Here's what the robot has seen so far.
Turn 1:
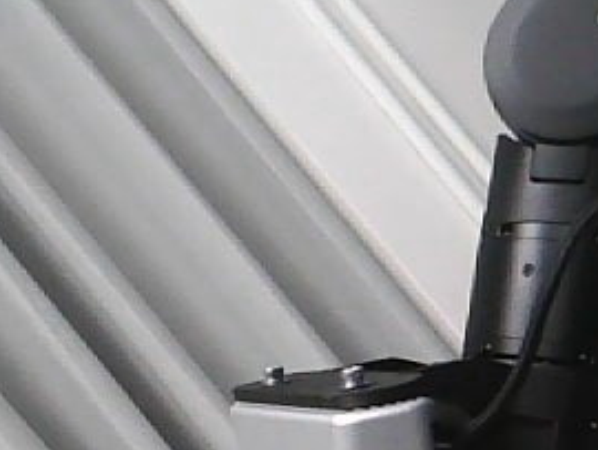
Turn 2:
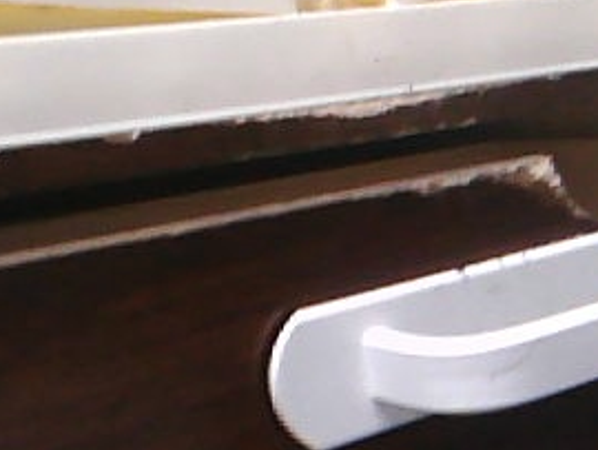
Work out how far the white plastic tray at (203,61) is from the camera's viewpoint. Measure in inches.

12.5 inches

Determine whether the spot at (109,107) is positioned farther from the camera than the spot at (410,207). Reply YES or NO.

YES

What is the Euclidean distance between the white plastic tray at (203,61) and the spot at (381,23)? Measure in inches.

2.4 inches

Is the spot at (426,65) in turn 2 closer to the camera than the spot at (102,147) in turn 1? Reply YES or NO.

YES

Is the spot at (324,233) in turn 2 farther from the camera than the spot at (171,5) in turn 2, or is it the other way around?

the spot at (171,5) in turn 2

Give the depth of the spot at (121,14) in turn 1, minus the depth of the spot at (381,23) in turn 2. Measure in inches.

32.6 inches

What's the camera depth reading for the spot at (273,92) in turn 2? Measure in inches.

12.9 inches

